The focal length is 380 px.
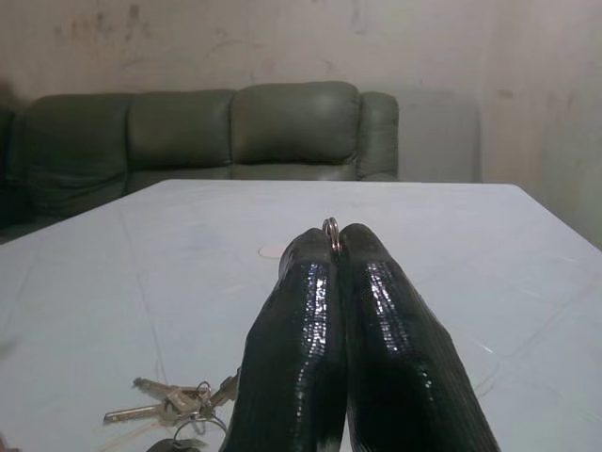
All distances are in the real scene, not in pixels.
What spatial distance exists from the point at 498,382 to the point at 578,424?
4.3 cm

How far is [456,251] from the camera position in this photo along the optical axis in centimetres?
44.7

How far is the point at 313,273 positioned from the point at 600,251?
1.616ft

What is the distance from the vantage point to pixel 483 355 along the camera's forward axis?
270 mm

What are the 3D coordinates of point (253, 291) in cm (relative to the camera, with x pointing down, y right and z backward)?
(6.9, -4.4, -37.0)

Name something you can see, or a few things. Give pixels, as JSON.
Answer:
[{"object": "small silver key ring", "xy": [330, 227]}]

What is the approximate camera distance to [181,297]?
0.365m

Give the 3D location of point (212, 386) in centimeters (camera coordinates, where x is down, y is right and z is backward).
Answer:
(10.8, -5.6, -24.7)

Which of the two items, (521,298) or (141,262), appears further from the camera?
(141,262)

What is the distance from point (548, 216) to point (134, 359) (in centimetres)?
57.7

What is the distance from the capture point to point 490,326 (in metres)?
0.303

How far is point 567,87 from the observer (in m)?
0.915

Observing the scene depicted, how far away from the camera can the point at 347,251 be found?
0.268 feet

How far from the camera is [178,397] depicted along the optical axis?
0.764 ft

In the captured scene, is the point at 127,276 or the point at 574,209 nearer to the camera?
the point at 127,276

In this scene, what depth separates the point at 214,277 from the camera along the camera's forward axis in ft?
1.319

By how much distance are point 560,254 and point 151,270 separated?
1.501 feet

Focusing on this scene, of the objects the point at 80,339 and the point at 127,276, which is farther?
the point at 127,276
